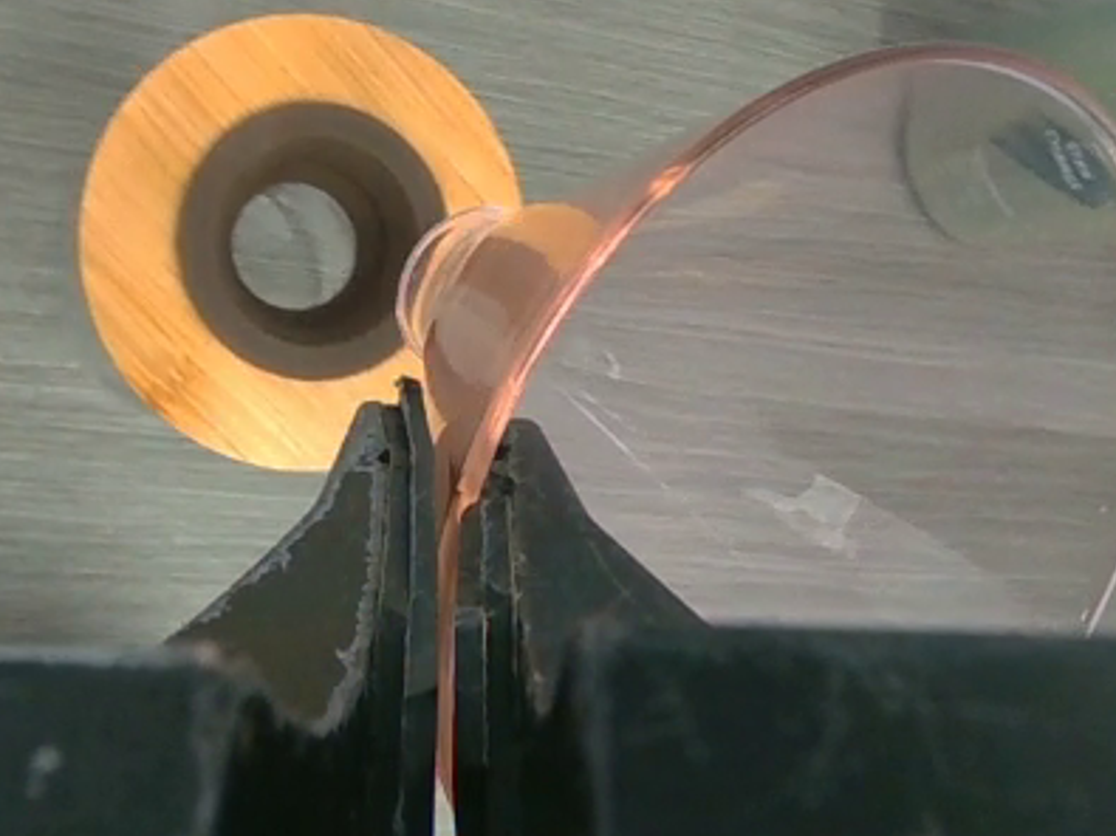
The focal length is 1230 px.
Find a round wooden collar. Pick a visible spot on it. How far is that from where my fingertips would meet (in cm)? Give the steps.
Where the fingertips would meet: at (454, 428), depth ≈ 14.9 cm
Round wooden collar: at (300, 97), depth ≈ 26.6 cm
Ahead = object depth - fingertip depth = 26.6 - 14.9 = 11.7 cm
Right of the fingertips ≈ -3.6 cm
Down from the fingertips ≈ -5.8 cm
Straight-line distance = √(ahead² + right² + down²) = √(11.7² + (-3.6)² + (-5.8)²) = 13.5 cm
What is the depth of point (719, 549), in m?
0.18
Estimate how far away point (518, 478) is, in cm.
11.2
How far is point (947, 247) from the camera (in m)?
0.17
